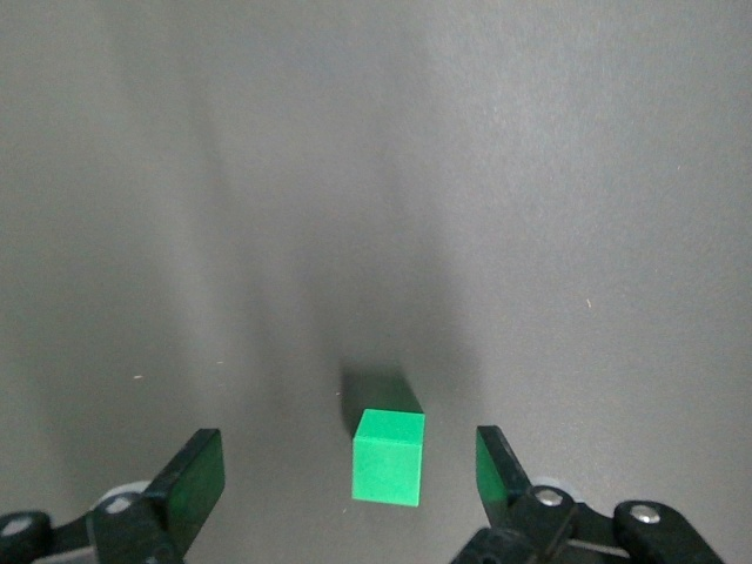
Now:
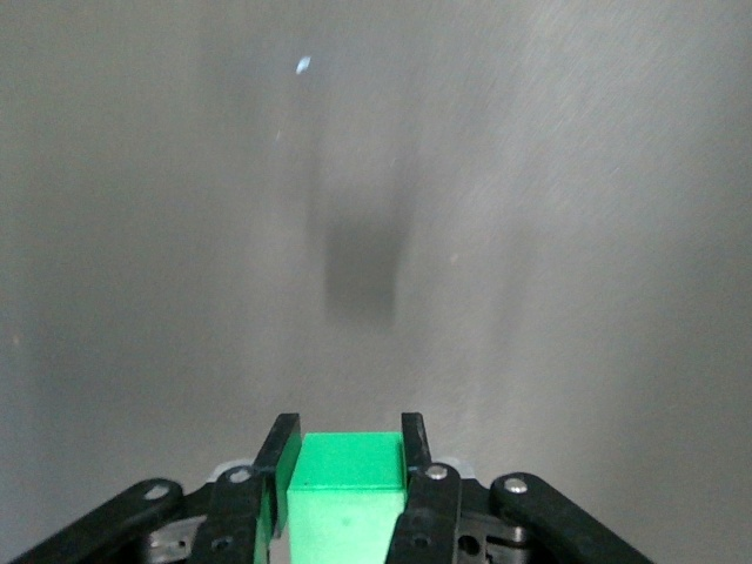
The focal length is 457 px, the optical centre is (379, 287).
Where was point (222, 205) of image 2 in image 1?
out of view
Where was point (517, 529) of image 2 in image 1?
on the gripper
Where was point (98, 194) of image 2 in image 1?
out of view
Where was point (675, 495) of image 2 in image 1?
out of view
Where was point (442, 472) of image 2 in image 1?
on the gripper
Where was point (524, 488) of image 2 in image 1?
on the gripper
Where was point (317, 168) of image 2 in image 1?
out of view
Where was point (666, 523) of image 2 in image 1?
out of view
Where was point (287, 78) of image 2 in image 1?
out of view
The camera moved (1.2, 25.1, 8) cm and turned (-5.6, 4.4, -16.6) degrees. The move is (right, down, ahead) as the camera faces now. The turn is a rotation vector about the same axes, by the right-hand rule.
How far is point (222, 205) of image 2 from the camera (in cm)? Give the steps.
Same point in image 1: out of view, so can't triangulate
Estimated depth: about 22.9 cm
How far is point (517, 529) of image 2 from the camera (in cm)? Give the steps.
Same point in image 1: it moves with the camera, so can't triangulate
Estimated depth: about 10.1 cm
